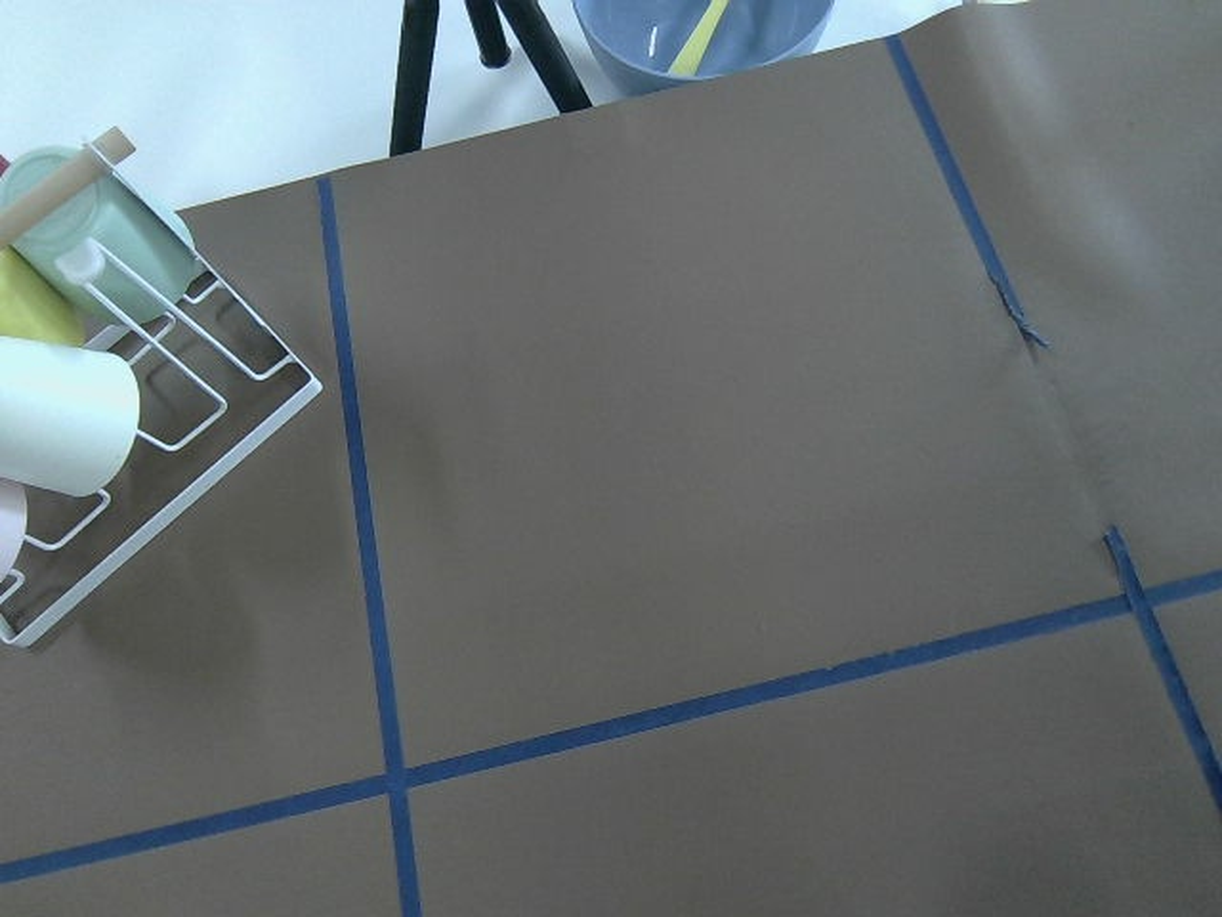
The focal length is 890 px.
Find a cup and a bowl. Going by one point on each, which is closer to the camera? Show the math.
Cup: at (69, 400), depth ~ 42.4 cm
Bowl: at (634, 37), depth ~ 70.3 cm
Compare the depths: 42.4 < 70.3
Closer to the camera: cup
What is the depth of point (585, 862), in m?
0.44
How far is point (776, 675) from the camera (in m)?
0.47
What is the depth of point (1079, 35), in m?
0.59
